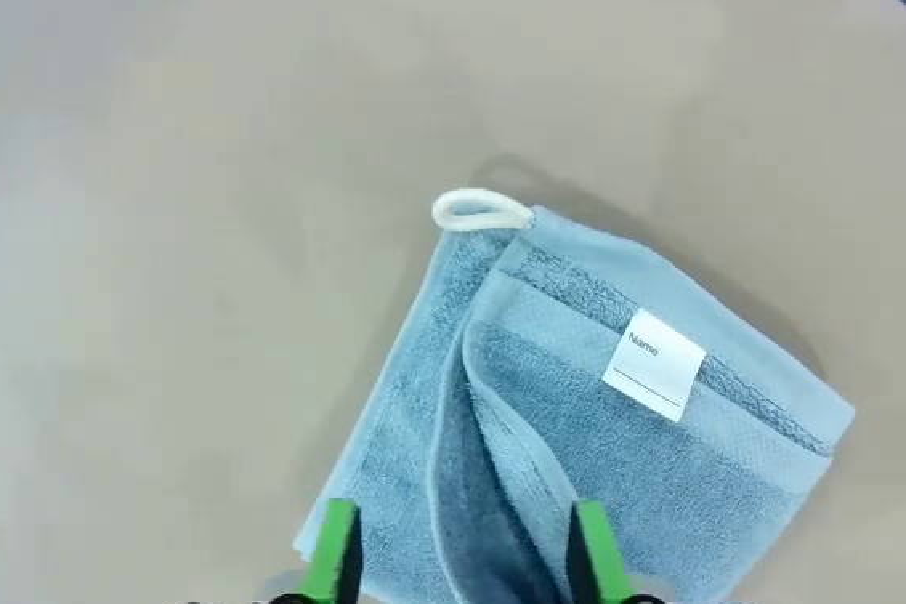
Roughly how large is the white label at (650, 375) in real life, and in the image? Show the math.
True size ≈ 2.8 cm
Edges: (636, 401), (676, 331)
Size in the image = sqrt((676 - 636)^2 + (401 - 331)^2) = 81 px
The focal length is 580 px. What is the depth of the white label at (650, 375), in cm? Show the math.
Depth = focal length * true size / size in the image = 580 * 2.8 / 81 = 20.0 cm
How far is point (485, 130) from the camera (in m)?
0.201
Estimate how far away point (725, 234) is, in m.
0.201
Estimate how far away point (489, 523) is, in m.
0.210
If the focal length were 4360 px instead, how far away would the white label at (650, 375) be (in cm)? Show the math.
Depth = focal length * true size / size in the image = 4360 * 2.8 / 81 = 150.7 cm
